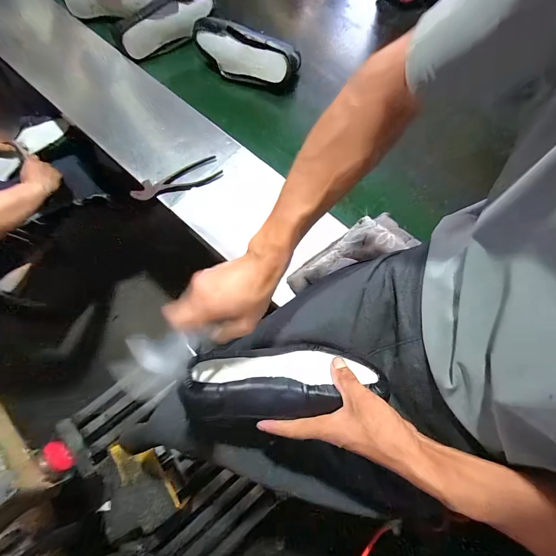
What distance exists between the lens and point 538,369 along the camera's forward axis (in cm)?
24.0

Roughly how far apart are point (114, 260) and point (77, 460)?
62.2 centimetres

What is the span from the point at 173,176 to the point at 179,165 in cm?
3.8

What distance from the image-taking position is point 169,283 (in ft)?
4.01

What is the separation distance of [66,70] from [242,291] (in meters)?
1.43

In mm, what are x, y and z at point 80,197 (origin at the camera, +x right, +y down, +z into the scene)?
(-576, -236, 896)

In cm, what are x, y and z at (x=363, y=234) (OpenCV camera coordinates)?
(15.8, -8.1, 56.8)

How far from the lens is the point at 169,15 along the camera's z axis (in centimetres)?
77.8

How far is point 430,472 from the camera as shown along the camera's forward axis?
0.30m

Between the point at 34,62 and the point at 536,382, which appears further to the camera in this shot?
the point at 34,62

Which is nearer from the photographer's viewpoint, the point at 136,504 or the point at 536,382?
the point at 536,382

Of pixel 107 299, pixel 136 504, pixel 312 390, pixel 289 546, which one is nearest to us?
pixel 312 390

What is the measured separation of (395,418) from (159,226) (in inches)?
38.82

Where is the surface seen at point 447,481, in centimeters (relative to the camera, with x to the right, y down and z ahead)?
(16.3, 19.6, 29.6)

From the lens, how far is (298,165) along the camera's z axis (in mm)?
337

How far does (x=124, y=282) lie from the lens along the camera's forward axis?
114.9cm

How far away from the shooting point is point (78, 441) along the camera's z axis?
915 mm

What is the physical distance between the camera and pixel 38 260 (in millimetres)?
948

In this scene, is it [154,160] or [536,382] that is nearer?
[536,382]

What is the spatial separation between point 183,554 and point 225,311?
0.95 meters

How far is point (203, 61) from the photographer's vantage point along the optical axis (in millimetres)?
821

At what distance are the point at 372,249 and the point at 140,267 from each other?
90.4 cm

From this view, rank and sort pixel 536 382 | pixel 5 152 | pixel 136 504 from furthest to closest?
pixel 5 152, pixel 136 504, pixel 536 382
